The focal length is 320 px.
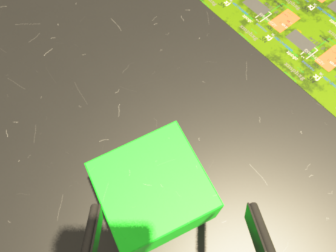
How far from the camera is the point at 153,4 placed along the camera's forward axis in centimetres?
33.9

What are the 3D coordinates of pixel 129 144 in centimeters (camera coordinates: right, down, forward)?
(-2.7, 1.3, 21.7)

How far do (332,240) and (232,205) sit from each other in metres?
0.074

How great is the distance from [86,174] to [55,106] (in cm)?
7.5

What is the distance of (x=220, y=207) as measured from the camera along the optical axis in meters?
0.199

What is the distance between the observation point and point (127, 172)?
0.209 meters

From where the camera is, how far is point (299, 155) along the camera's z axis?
266 mm

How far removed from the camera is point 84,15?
336 mm

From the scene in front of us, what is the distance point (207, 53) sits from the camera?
1.019 ft

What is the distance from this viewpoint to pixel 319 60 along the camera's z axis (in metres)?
1.201

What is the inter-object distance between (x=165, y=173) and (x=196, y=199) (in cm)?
2.6

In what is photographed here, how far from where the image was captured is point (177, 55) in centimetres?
31.1

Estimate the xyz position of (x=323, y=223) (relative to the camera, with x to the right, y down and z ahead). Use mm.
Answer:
(117, 74, 243)

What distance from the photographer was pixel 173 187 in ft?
0.670

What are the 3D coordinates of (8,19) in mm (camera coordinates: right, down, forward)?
(-173, -115, 338)
